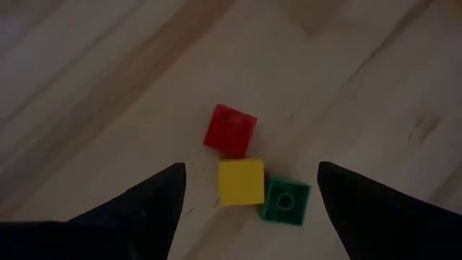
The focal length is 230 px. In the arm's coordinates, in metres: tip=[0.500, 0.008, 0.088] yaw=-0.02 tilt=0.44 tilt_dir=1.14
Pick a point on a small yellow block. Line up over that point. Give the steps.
Small yellow block: pixel (241, 172)
Going straight down, the gripper lands at: (234, 163)
Offset right in the image: about 0.005 m
Offset up in the image: about -0.007 m
Image right, in the arm's axes = (cos(yaw), sin(yaw)) = (cos(-0.02), sin(-0.02)) = (1.000, -0.020)
Image up, in the arm's axes = (-sin(yaw), cos(yaw)) = (0.020, 1.000)
Move = offset right * image right + offset up * image up = 0.005 * (1.000, -0.020) + (-0.007) * (0.020, 1.000) = (0.005, -0.007) m
Goal = tip + move = (0.500, 0.008) + (0.005, -0.007) = (0.505, 0.001) m
Length of the move = sqrt(0.005^2 + (-0.007)^2) = 0.009 m
Lined up already (within 0.02 m)? 0.009 < 0.02, so yes
